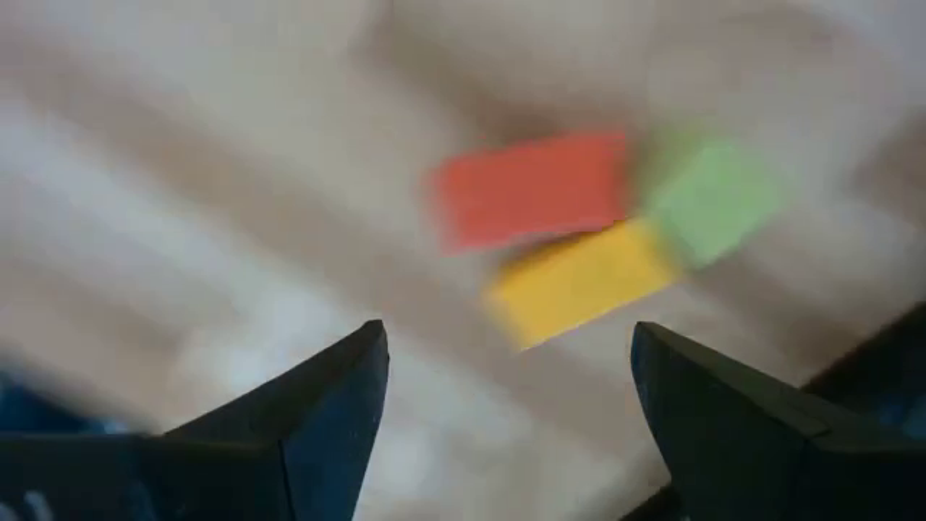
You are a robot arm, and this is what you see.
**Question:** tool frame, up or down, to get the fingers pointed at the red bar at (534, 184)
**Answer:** up

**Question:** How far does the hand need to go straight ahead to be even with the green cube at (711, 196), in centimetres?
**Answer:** 6.1

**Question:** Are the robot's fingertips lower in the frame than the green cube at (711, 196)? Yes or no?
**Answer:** Yes

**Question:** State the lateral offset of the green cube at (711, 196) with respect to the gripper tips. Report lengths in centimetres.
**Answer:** right: 7.1

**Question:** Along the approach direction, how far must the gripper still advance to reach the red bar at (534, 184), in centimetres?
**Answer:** 5.0

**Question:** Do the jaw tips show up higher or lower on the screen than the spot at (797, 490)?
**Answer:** Higher

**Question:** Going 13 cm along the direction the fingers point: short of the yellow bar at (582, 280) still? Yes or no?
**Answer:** No

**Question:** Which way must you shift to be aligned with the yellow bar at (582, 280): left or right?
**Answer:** right

